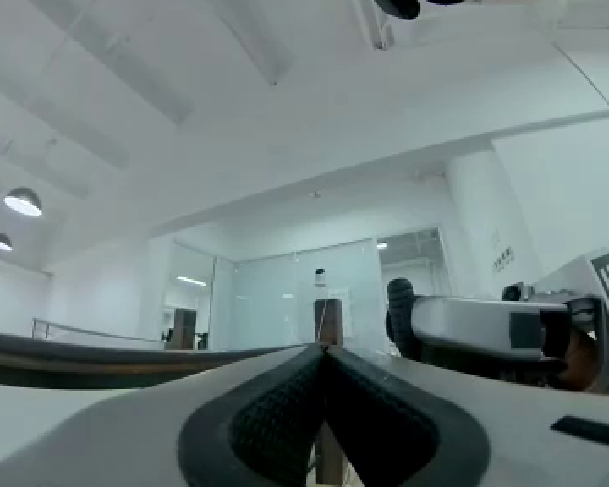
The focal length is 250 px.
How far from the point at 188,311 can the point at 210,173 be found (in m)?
1.477

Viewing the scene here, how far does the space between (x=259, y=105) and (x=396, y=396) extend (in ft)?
10.427

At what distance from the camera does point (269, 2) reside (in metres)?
1.940

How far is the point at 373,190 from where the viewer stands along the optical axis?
151.16 inches

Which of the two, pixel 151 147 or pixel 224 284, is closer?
pixel 151 147

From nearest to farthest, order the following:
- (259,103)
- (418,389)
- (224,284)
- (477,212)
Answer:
(418,389)
(477,212)
(259,103)
(224,284)

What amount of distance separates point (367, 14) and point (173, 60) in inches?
89.07

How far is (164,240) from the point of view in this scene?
338.8 cm

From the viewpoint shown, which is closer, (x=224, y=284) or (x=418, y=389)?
(x=418, y=389)

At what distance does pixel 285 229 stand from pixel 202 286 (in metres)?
1.723

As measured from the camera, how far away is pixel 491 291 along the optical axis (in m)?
2.371

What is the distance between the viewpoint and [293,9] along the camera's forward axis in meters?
2.009

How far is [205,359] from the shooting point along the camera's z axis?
2.065 ft

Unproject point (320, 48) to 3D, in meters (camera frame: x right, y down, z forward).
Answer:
(0.151, -2.205, 2.424)

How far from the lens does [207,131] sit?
300.7 cm

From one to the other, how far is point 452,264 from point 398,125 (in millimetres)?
2150

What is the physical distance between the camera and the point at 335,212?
13.044 ft

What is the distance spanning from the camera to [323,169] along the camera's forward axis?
6.808ft

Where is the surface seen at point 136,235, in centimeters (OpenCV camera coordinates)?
(-230.0, -7.8, 319.3)

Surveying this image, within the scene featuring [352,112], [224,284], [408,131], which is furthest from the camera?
[224,284]

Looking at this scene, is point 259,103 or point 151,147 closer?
point 259,103

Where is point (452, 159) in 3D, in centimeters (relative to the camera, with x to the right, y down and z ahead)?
(194.1, -109.2, 293.4)

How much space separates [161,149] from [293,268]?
271.0 cm
